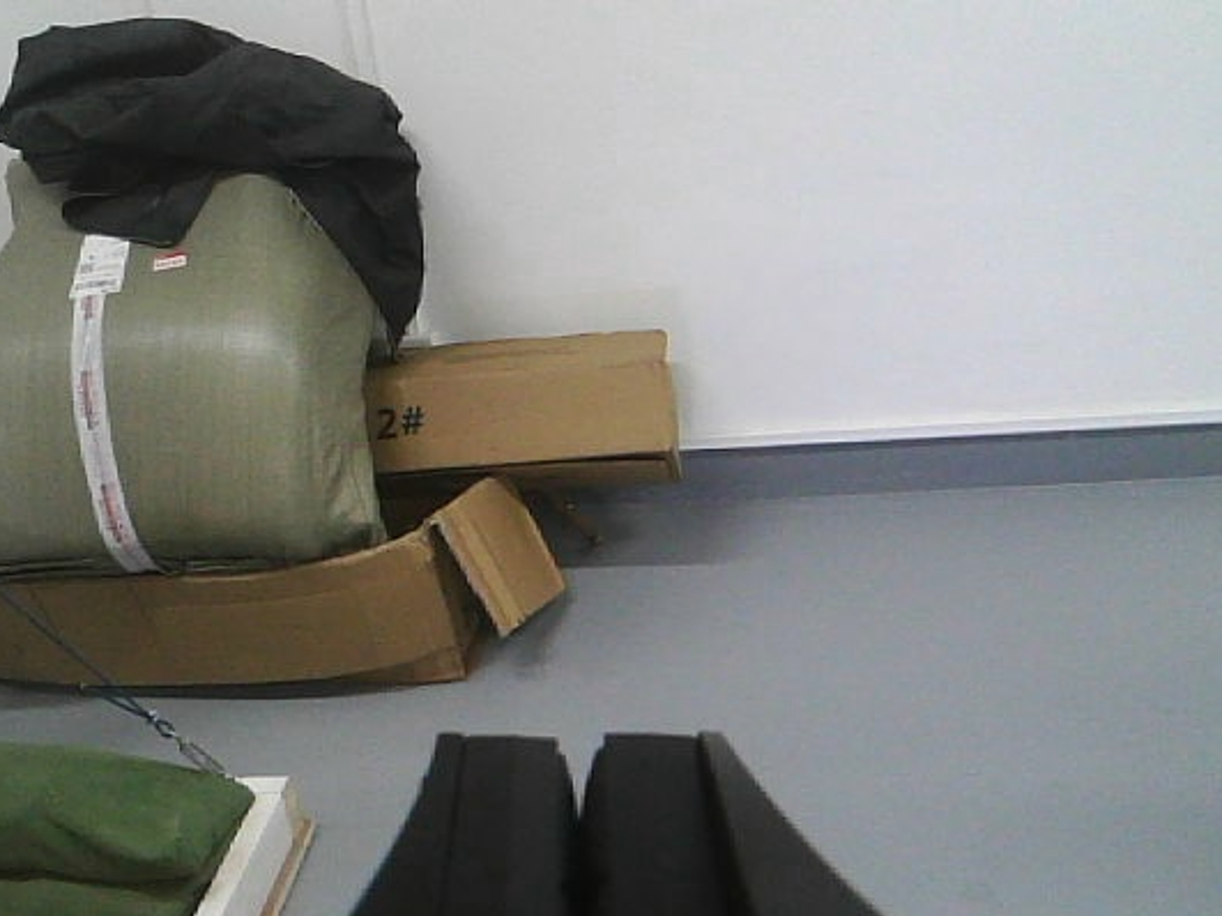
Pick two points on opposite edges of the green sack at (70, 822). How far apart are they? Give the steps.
True span ≈ 15.3 cm
Edges: (68, 878), (75, 747)
Span in the image = √((75 - 68)² + (878 - 747)²) = 131 px
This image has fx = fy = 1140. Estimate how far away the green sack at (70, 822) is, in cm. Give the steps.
Distance = focal length × true span / span in the image = 1140 × 15.3 / 131 = 133.1 cm
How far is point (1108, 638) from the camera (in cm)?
164.8
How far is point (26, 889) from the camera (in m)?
1.28
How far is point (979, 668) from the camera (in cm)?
161.8
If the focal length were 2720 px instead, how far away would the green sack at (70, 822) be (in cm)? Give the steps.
Distance = focal length × true span / span in the image = 2720 × 15.3 / 131 = 317.7 cm
